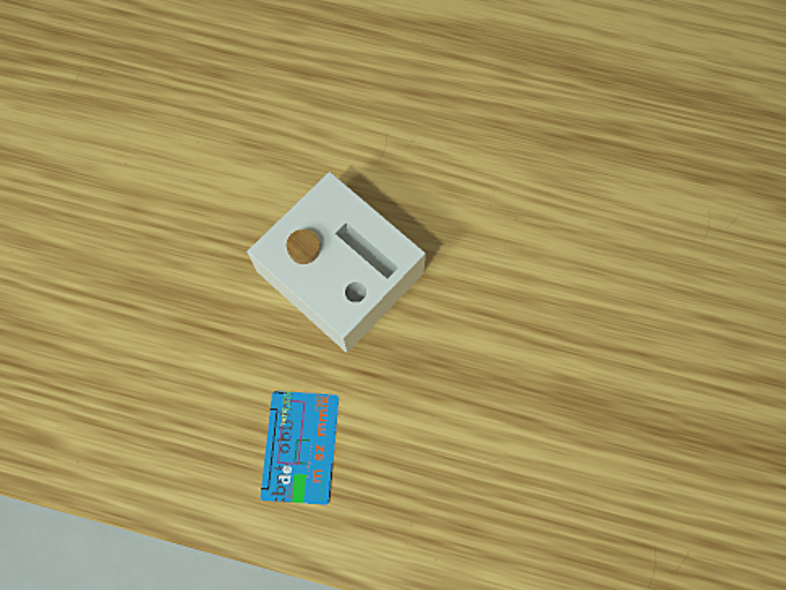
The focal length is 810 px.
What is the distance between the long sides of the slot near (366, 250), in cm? 1.3
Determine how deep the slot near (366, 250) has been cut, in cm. 2.0
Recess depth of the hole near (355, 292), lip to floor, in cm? 2.2
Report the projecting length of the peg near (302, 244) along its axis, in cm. 1.0
